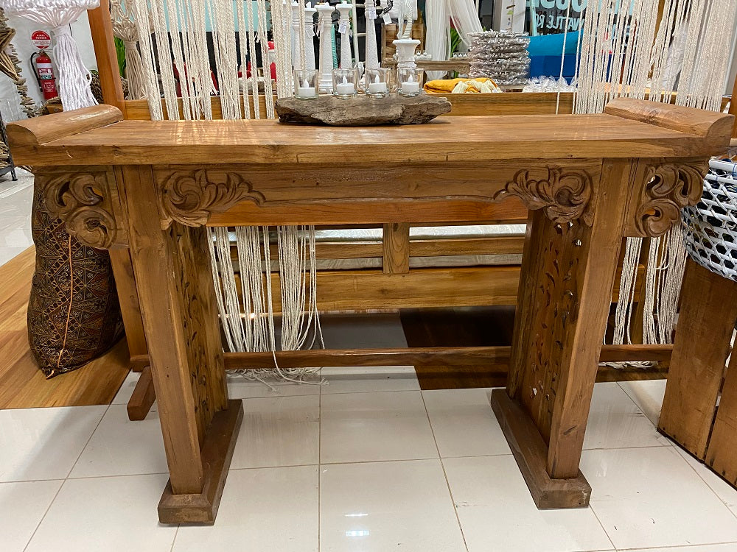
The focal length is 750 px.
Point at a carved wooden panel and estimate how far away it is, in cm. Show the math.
Position in the image: (375, 185)
Opposite edges: (161, 189), (596, 178)
Apparent size = √((596 - 161)² + (189 - 178)²) = 435 px
Actual size ≈ 82.2 cm
Distance from the camera = focal length · actual size / apparent size = 750 · 82.2 / 435 = 141.7 cm
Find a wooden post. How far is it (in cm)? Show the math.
Position in the image: (181, 352)
Opposite edges: (146, 166), (208, 519)
Apparent size = √((208 - 146)² + (519 - 166)²) = 358 px
Actual size ≈ 77.2 cm
Distance from the camera = focal length · actual size / apparent size = 750 · 77.2 / 358 = 161.7 cm
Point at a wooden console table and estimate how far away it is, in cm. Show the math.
Position in the image: (374, 188)
Opposite edges: (80, 239), (699, 193)
Apparent size = √((699 - 80)² + (239 - 193)²) = 621 px
Actual size ≈ 120.3 cm
Distance from the camera = focal length · actual size / apparent size = 750 · 120.3 / 621 = 145.3 cm
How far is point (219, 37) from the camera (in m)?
1.800
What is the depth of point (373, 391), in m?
2.087
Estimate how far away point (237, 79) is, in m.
1.857
